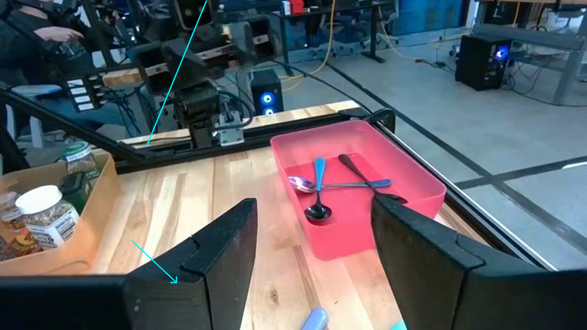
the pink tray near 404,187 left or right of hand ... right
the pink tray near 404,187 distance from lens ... 48.2 cm
